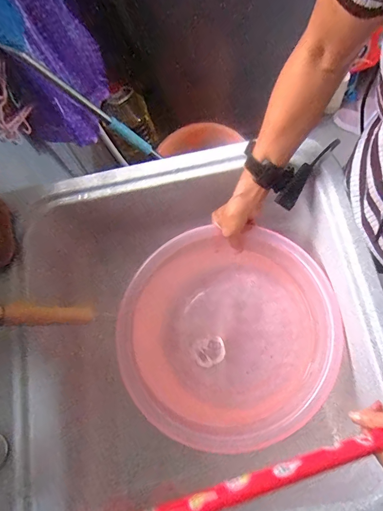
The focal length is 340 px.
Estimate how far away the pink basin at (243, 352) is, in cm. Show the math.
Endpoints: (115, 339), (345, 339)
Physical size ≈ 39.4 cm
Size in pixels = 345 - 115 = 230 px
Depth = focal length · physical size / size in pixels = 340 · 39.4 / 230 = 58.2 cm
